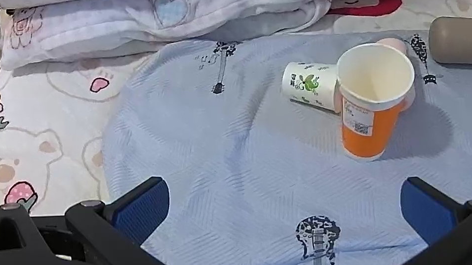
Query: Would panning the wrist camera slightly right bring the orange paper cup nearer the image centre?
Result: yes
Query: Would panning the wrist camera slightly left bring the orange paper cup nearer the image centre?
Result: no
